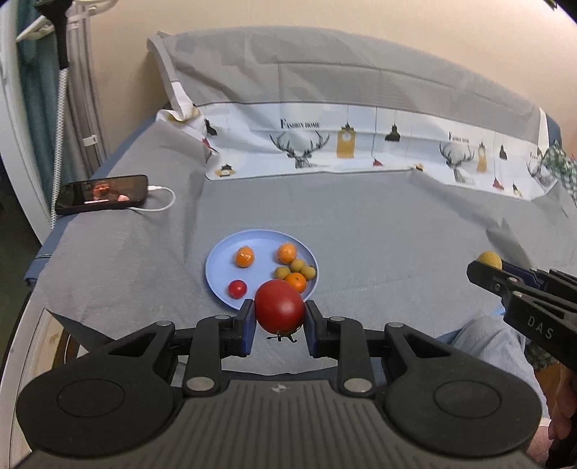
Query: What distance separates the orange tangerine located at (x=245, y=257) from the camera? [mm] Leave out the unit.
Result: 480
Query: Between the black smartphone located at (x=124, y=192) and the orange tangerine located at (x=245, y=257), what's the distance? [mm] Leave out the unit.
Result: 239
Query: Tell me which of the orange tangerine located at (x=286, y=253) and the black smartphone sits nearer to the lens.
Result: black smartphone
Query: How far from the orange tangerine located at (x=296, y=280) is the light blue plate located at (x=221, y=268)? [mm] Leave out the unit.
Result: 141
